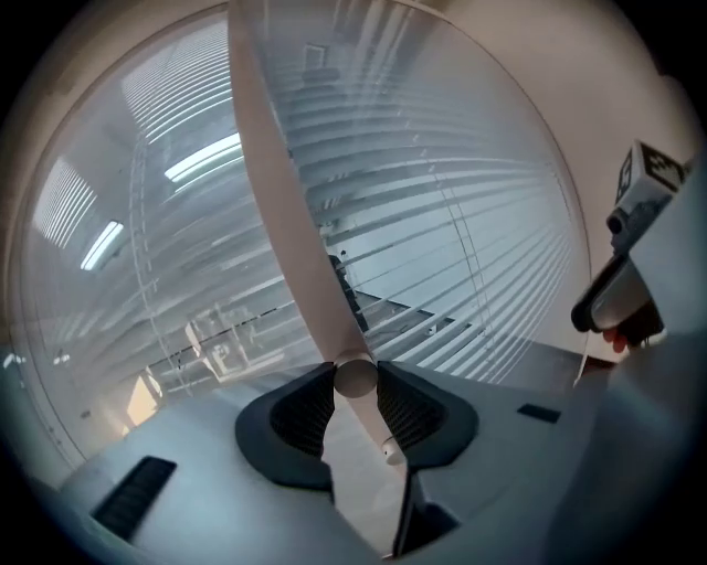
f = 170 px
Between the pale tilt wand @ column 354, row 379 and the point at column 383, row 170, what's closest to the camera?

The pale tilt wand @ column 354, row 379.

Find the distance between the point at column 429, row 134 and the camera. Answer in centimeters. A rough figure will do.

Approximately 16 centimeters.

How far is the point at column 354, row 146 from me, looking through this camera in centimeters? A rough figure will do.

Approximately 14 centimeters.

How far does the camera sit from the point at column 316, row 380 in centimeters? A rough figure will do.

Approximately 8 centimeters.

Depth to the point at column 365, row 387, please. Answer in centimeters. A rough figure will do.

Approximately 10 centimeters.

